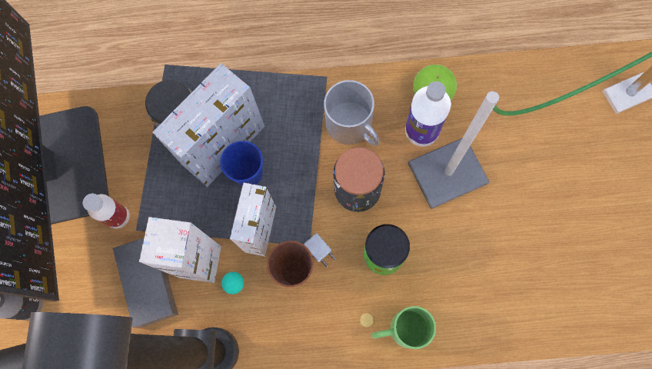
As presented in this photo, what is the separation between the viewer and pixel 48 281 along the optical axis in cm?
101.6

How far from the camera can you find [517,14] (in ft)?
6.292

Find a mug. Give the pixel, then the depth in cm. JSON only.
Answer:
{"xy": [410, 328], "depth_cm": 108.3}

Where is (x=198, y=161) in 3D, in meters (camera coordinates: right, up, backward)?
(-0.216, 0.039, -1.046)

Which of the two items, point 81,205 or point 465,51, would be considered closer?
point 81,205

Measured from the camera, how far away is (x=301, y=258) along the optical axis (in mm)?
1120

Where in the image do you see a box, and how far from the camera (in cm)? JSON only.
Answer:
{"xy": [180, 250], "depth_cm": 90.2}

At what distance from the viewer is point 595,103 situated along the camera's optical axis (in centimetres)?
118.1

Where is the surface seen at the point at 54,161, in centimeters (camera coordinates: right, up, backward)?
(-51.8, 4.5, -117.7)

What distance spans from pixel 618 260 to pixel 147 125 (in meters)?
0.914

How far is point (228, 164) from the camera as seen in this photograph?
1.122 m

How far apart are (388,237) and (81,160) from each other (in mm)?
607

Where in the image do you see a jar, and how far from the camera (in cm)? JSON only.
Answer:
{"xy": [358, 179], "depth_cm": 101.5}

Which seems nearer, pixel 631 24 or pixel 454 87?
pixel 454 87

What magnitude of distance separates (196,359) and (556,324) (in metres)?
0.639

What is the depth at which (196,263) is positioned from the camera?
975 millimetres

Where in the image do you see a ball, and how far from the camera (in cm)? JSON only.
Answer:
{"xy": [232, 283], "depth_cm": 107.8}

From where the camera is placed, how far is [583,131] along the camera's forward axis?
1.168 meters

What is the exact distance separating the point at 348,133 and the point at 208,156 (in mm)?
252

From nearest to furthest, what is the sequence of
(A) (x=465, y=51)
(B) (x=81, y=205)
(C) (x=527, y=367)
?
(B) (x=81, y=205), (C) (x=527, y=367), (A) (x=465, y=51)

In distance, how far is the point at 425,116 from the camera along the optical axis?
1.035 metres
